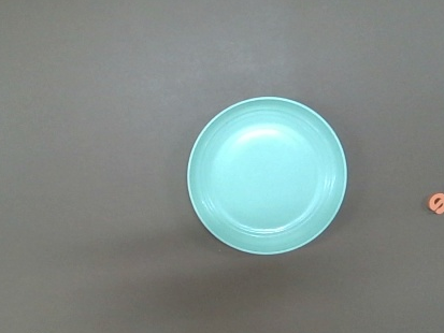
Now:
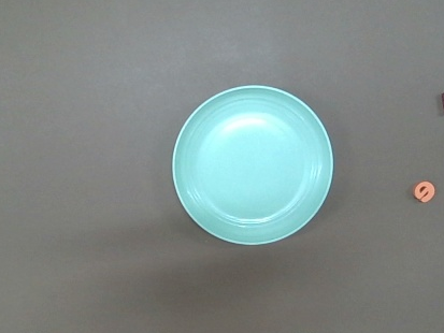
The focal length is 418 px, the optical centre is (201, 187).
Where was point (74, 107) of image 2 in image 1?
[92, 117]
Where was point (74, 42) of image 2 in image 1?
[93, 54]
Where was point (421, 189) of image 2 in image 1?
[436, 201]
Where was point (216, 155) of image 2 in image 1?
[231, 165]
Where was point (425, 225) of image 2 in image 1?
[439, 236]
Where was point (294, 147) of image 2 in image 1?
[307, 158]
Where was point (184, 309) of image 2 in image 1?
[197, 318]
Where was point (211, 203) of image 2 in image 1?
[225, 212]
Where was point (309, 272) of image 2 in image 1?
[322, 282]
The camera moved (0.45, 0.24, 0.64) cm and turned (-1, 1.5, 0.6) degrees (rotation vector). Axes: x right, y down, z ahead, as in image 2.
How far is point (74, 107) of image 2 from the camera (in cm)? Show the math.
In image 1: (92, 117)
Lens distortion: small
Corrected for the turn = (92, 117) rotated by (1, -1.5, -0.6) degrees = (79, 110)
Parallax in x = 79 - 74 = 5 px, too small to triangulate
Depth by eye: about 53.1 cm
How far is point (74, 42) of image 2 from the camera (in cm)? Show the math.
In image 1: (93, 54)
Lens distortion: small
Corrected for the turn = (93, 54) rotated by (1, -1.5, -0.6) degrees = (79, 46)
Parallax in x = 79 - 74 = 5 px, too small to triangulate
Depth by eye: about 52.0 cm
